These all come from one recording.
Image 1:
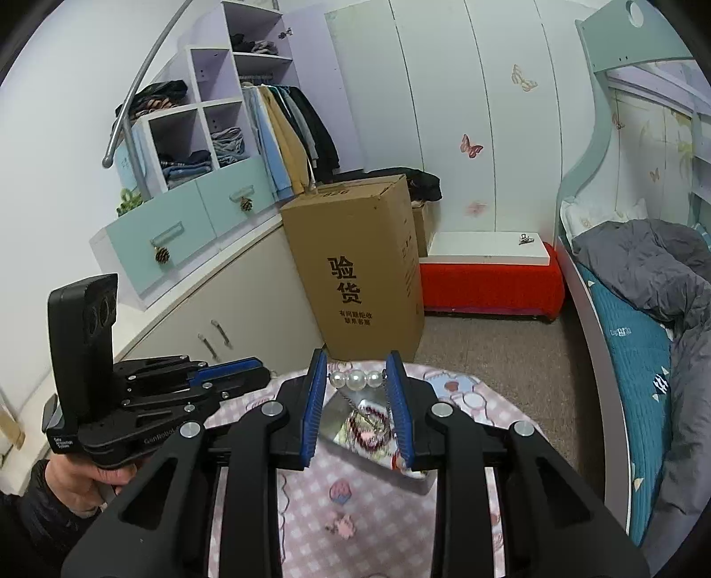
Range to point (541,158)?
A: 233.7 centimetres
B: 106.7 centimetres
B: 106.7 centimetres
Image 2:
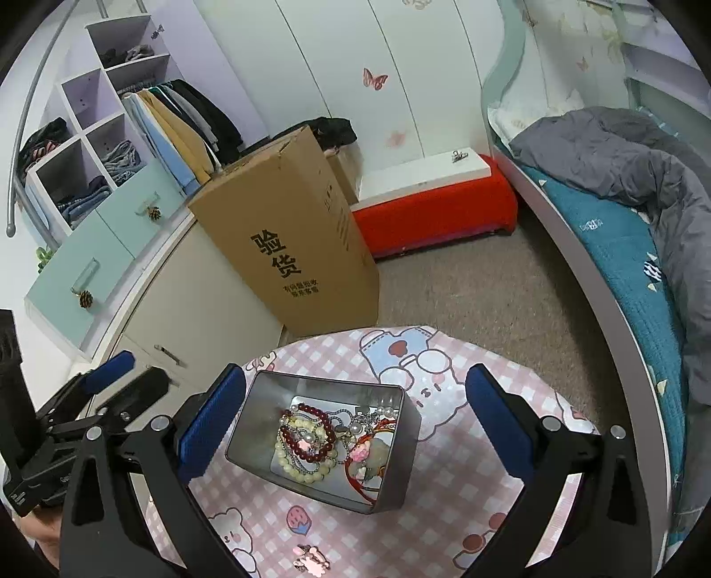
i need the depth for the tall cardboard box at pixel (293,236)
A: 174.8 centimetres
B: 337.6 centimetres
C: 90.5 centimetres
C: 90.5 centimetres
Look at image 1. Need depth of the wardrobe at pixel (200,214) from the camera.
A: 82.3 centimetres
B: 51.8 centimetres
A: 82.3 centimetres
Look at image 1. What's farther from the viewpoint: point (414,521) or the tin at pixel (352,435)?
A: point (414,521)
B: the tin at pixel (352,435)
B: the tin at pixel (352,435)
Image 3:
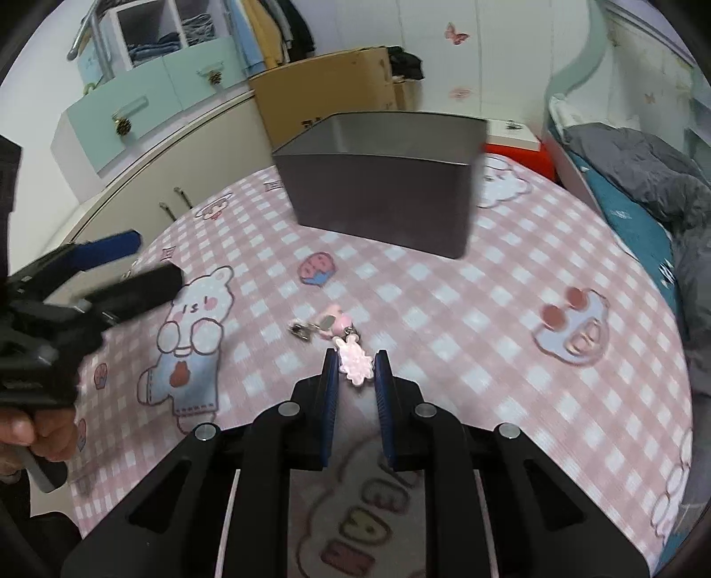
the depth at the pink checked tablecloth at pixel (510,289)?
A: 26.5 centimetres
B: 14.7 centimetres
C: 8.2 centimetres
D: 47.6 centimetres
B: 14.7 centimetres
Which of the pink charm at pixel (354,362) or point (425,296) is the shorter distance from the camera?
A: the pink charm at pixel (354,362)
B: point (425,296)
A: the pink charm at pixel (354,362)
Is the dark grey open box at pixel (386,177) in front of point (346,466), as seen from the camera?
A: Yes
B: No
B: No
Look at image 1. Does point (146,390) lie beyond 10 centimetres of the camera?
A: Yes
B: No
A: Yes
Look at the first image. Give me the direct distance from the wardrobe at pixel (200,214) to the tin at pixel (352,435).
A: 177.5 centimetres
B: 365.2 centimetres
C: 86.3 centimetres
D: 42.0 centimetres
C: 86.3 centimetres
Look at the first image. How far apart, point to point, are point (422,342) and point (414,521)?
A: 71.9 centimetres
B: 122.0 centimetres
B: 122.0 centimetres
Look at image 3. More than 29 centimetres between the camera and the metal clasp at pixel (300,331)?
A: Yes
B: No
B: No
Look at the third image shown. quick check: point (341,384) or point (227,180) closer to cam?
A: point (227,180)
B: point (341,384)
B: point (341,384)
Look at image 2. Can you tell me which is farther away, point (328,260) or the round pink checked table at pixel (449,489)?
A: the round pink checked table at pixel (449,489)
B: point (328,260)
B: point (328,260)
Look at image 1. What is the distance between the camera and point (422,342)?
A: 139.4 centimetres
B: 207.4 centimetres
A: 139.4 centimetres
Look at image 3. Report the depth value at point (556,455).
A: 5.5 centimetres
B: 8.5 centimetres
B: 8.5 centimetres
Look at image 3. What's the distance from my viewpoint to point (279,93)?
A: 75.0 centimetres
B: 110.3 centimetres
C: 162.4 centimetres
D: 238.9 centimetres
A: 75.0 centimetres
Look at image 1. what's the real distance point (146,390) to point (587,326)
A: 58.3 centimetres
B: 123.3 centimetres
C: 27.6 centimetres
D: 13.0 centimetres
B: 123.3 centimetres
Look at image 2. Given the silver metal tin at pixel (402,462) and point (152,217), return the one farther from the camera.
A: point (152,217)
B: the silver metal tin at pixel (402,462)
A: point (152,217)
